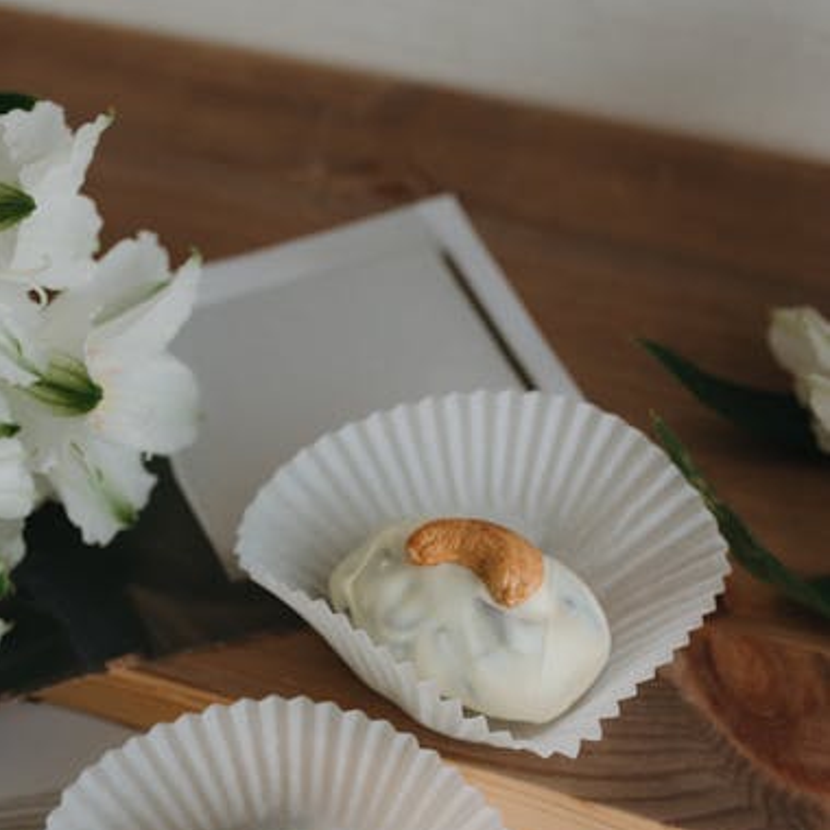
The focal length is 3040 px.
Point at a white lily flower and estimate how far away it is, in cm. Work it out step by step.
Location: (110, 387)
Opposite edges: (81, 534), (145, 234)
Size in pixels = √((145 - 81)² + (534 - 234)²) = 307 px
Physical size ≈ 6.0 cm
Depth = focal length × physical size / size in pixels = 3040 × 6.0 / 307 = 59.4 cm
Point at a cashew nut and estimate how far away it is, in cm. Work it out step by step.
Location: (481, 555)
Opposite edges: (416, 529), (542, 577)
Size in pixels = √((542 - 416)² + (577 - 529)²) = 135 px
Physical size ≈ 2.5 cm
Depth = focal length × physical size / size in pixels = 3040 × 2.5 / 135 = 56.3 cm
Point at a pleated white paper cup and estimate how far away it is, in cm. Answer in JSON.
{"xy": [267, 798], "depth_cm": 56.6}
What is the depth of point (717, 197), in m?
0.690
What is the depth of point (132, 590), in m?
0.616
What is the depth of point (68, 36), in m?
0.746
